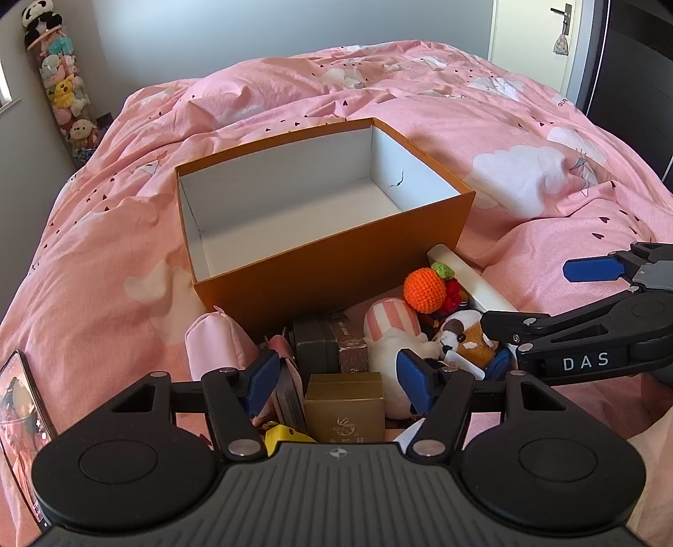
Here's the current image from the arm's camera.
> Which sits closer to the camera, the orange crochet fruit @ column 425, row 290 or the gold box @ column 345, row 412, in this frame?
the gold box
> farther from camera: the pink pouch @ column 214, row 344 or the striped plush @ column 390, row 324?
the striped plush
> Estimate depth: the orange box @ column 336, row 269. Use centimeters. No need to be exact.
29 cm
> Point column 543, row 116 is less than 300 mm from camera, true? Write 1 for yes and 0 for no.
0
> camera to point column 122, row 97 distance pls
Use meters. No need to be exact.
1.47 m
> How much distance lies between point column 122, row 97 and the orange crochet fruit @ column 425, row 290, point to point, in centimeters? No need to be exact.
231 cm
